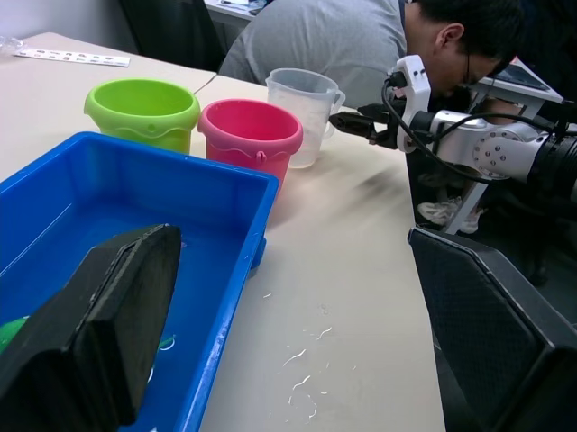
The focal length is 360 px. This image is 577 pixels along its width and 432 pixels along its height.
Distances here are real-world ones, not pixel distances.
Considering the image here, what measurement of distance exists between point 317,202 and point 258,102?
0.137 m

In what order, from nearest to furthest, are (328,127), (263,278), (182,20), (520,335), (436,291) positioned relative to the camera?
(520,335) < (436,291) < (263,278) < (328,127) < (182,20)

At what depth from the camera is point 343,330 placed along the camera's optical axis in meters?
0.288

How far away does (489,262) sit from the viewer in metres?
0.069

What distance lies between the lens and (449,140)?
1.297ft

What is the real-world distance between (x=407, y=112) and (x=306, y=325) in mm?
276

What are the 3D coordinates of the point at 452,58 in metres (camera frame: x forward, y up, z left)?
(0.776, 0.351, -0.366)

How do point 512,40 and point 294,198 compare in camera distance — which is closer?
point 294,198

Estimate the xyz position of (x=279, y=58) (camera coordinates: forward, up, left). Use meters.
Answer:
(0.805, 0.361, 0.016)

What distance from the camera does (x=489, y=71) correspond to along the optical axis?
79.4 cm

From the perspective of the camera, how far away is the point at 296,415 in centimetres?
23.2

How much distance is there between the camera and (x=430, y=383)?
267mm

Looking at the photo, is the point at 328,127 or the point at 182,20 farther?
the point at 182,20

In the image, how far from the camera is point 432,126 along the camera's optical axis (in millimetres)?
400

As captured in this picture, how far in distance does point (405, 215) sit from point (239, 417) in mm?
306

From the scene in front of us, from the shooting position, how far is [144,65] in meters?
0.676

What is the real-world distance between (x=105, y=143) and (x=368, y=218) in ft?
0.941

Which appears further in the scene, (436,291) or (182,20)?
(182,20)

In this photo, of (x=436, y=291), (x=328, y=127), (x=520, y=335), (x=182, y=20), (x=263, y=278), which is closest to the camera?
(x=520, y=335)

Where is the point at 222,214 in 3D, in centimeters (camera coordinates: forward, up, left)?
(33.1, 0.1, 6.0)

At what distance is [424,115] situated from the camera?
40.6 centimetres

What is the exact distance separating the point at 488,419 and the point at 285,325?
22.7 cm

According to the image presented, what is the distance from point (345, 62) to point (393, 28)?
0.131m
